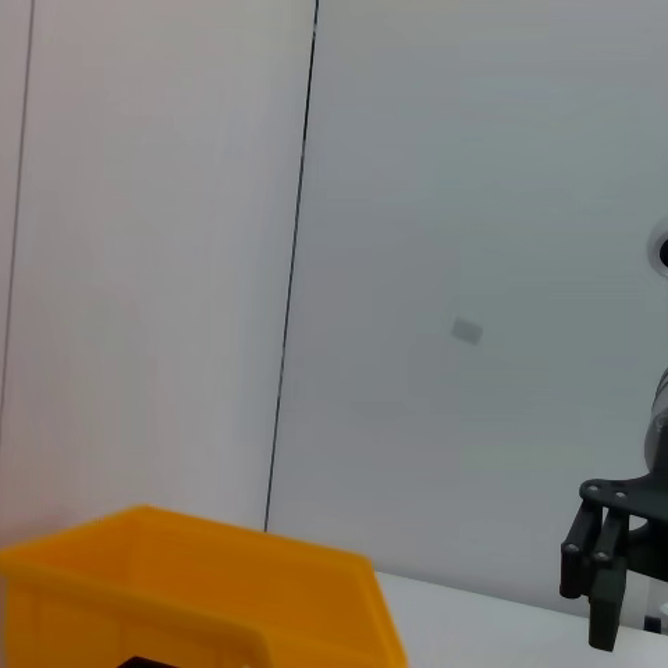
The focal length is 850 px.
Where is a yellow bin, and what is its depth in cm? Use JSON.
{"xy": [116, 604], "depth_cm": 46.1}
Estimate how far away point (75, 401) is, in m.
0.609
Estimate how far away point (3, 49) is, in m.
0.513
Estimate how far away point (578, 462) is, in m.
0.831
